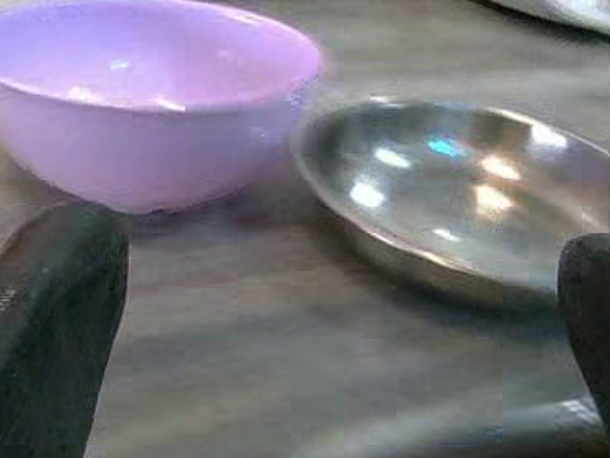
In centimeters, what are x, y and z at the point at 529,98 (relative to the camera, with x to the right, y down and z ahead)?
(15.0, -8.7, 44.8)

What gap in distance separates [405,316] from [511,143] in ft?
0.413

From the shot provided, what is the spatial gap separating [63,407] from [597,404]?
0.225ft

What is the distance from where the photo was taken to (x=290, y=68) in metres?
0.288

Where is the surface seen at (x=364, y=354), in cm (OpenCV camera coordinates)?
(1.9, 3.9, 21.4)

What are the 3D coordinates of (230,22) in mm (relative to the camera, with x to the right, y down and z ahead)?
(-34, -95, 306)

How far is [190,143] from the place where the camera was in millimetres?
218

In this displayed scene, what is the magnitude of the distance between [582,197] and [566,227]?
19mm

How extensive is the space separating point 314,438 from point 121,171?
108 millimetres

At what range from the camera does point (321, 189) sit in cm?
25.0

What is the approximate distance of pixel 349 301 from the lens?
0.769ft

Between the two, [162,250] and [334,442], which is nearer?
[334,442]

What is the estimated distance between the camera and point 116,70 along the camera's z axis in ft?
0.984

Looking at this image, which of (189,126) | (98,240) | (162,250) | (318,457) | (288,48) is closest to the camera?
(98,240)

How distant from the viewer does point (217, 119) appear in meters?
0.213

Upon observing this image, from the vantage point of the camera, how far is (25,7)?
0.886 feet

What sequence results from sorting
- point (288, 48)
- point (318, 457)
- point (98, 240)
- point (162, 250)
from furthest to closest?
point (288, 48), point (162, 250), point (318, 457), point (98, 240)

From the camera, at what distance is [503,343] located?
8.89 inches

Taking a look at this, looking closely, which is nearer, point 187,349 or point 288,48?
point 187,349

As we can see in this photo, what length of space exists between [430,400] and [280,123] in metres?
0.103

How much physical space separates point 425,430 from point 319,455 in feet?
0.105

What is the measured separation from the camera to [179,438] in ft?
0.584

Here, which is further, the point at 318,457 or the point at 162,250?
the point at 162,250
